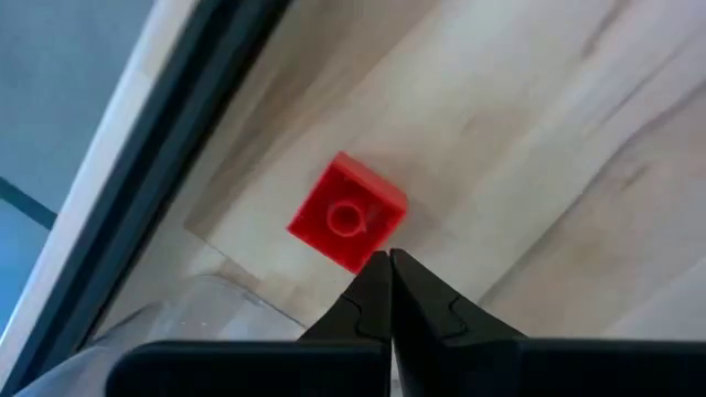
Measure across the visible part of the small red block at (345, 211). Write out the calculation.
Real size ≈ 3.1 cm
Edge pixels: (313, 189), (385, 238)
Size in the image = √((385 − 313)² + (238 − 189)²) = 87 px
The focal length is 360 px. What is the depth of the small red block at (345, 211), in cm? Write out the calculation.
Depth = focal length × real size / size in the image = 360 × 3.1 / 87 = 12.8 cm
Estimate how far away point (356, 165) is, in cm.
13.5
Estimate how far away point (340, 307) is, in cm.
6.9
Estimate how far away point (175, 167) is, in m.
0.143
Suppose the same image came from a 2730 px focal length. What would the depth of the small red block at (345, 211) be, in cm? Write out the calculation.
Depth = focal length × real size / size in the image = 2730 × 3.1 / 87 = 97.3 cm
